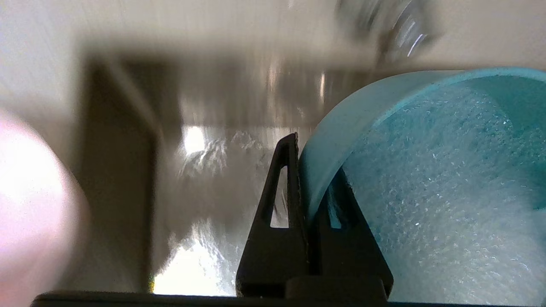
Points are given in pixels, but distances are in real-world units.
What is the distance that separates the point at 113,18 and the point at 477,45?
426mm

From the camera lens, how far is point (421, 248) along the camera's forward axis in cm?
14.9

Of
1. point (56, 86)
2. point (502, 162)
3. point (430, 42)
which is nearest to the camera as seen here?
point (502, 162)

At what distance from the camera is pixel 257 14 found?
0.304 meters

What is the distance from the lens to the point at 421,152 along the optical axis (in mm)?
143

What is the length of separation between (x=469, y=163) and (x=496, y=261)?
0.179ft

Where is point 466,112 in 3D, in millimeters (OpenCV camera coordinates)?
(93, -22, 134)

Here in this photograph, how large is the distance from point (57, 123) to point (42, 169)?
0.041m

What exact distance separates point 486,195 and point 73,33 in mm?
346

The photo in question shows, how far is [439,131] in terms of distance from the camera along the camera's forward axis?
139 mm

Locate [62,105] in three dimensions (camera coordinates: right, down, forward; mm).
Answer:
(-182, -47, 239)

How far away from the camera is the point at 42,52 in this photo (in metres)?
0.244

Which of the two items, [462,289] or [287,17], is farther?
[287,17]

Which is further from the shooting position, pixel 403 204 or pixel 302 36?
pixel 302 36

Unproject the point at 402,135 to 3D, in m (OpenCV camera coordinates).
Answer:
(0.065, -0.012, 0.139)

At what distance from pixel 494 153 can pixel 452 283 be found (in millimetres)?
71

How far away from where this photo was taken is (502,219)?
148 millimetres

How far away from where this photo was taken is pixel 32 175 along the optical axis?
21.2 cm

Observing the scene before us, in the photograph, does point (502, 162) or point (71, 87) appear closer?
point (502, 162)

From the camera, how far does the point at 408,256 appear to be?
0.148m

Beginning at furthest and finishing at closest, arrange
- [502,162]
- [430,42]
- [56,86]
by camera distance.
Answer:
[430,42] → [56,86] → [502,162]

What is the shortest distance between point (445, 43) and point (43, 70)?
17.07 inches

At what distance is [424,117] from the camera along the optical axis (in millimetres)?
135
